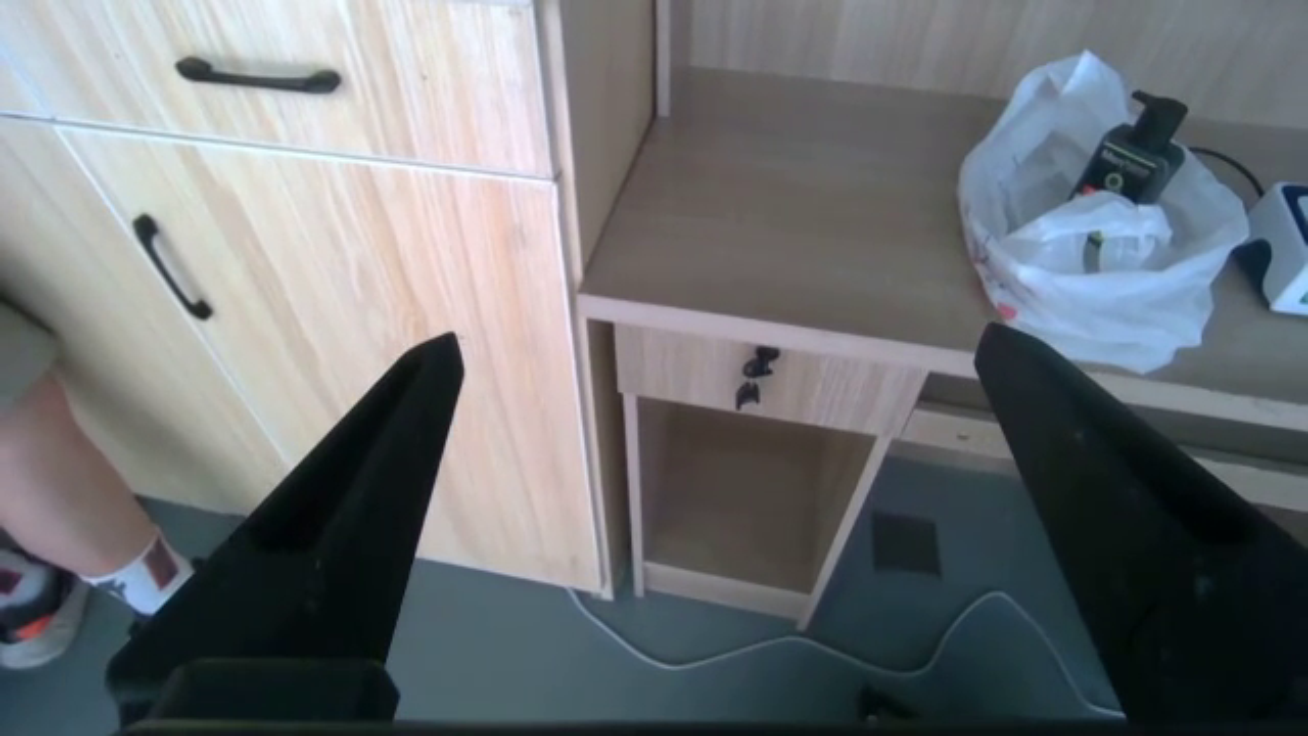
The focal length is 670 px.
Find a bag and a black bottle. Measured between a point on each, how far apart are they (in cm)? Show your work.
Bag: at (1118, 309), depth ≈ 48.0 cm
Black bottle: at (1137, 160), depth ≈ 54.8 cm
Offset in the image plane ≈ 14.5 cm
Depth offset = 54.8 - 48.0 = 6.8 cm
Straight-line distance = √(offset in the image plane² + depth offset²) = √(14.5² + 6.8²) = 16.0 cm
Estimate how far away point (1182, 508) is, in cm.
8.5
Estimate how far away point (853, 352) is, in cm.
53.8
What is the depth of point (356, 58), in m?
0.44
